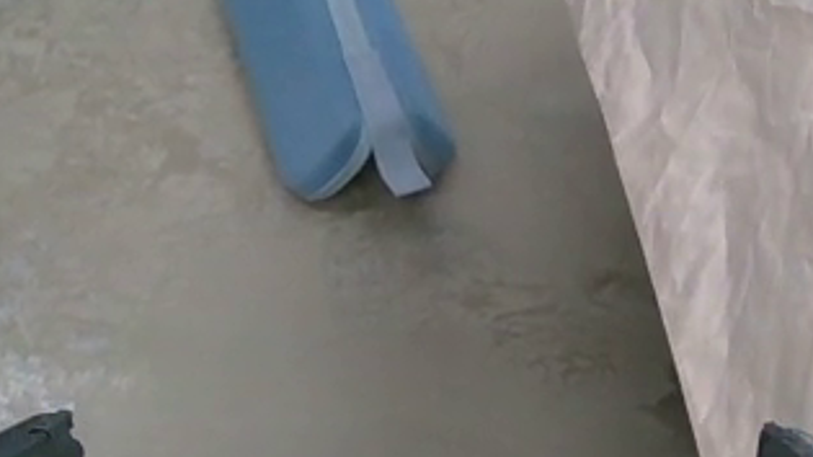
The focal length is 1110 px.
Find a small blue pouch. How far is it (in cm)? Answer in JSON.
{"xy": [344, 96], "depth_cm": 60.8}
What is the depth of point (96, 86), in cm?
65.3
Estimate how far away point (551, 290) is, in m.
0.661
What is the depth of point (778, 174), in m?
0.305
